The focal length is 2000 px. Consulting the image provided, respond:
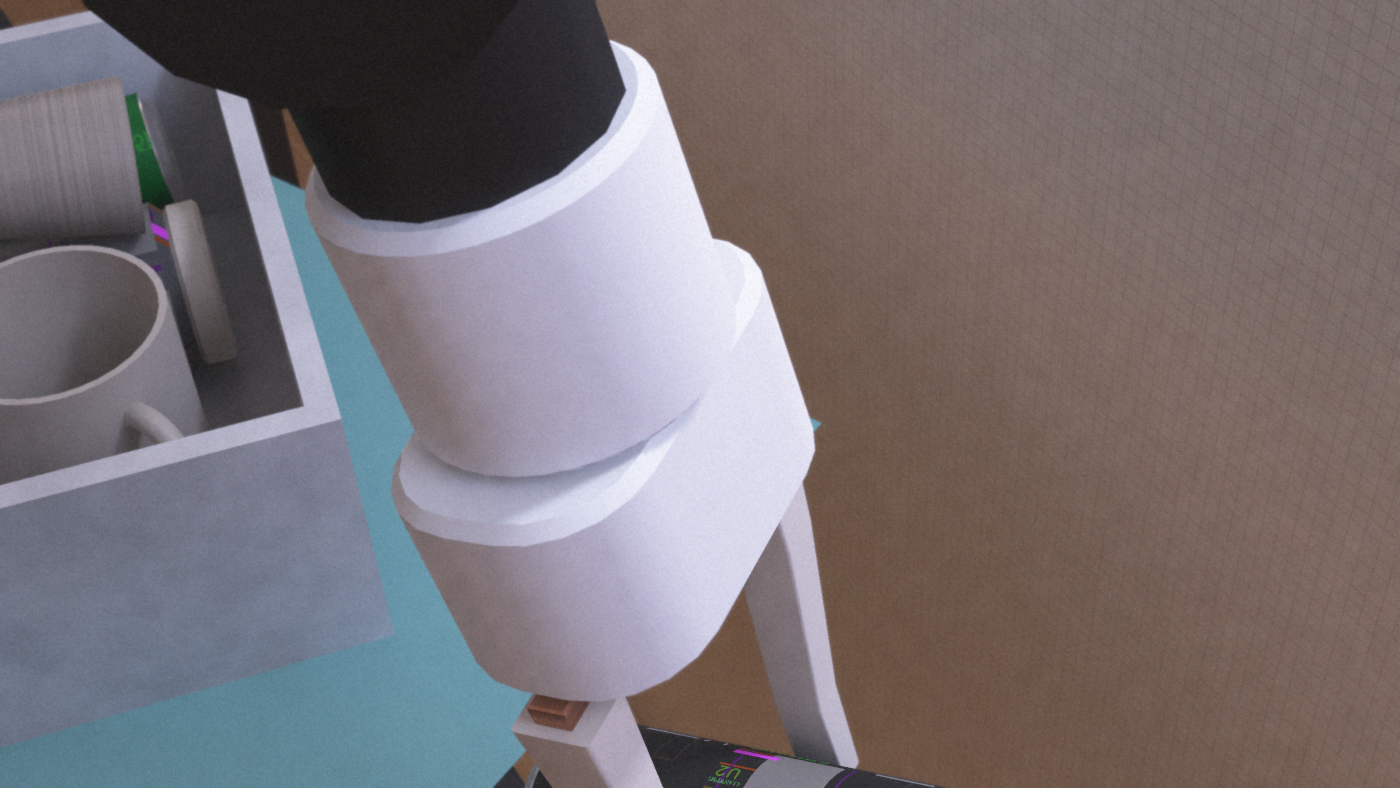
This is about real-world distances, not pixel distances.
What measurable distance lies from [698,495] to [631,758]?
64 mm

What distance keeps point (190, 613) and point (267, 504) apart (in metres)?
0.059

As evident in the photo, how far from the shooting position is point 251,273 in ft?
3.088

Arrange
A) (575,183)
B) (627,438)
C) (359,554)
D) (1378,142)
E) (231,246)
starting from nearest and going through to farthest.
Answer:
(575,183), (627,438), (1378,142), (359,554), (231,246)

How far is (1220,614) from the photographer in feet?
2.982

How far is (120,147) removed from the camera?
796 mm

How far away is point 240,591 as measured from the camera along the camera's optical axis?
74.0 cm

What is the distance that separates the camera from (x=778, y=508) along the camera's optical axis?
0.420 metres

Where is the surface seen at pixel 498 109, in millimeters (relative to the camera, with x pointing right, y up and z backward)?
(-34, 47, -333)

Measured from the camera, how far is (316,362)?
72.2 cm

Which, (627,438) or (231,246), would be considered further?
(231,246)

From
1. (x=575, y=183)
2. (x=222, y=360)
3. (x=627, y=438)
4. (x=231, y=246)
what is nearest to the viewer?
(x=575, y=183)

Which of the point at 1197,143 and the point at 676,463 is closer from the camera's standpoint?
the point at 676,463

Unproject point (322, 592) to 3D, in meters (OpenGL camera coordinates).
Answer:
(-0.143, -0.075, -0.755)

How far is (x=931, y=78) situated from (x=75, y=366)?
0.408 m

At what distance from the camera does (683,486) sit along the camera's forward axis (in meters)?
0.385

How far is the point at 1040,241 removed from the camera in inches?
35.95

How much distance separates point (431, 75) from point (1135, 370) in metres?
0.622

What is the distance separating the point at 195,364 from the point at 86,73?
0.492 feet

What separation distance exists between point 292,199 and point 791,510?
1.882 feet

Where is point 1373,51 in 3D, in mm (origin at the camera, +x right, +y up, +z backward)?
(229, 117, -680)

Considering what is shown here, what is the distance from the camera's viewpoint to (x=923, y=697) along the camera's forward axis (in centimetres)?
124.8
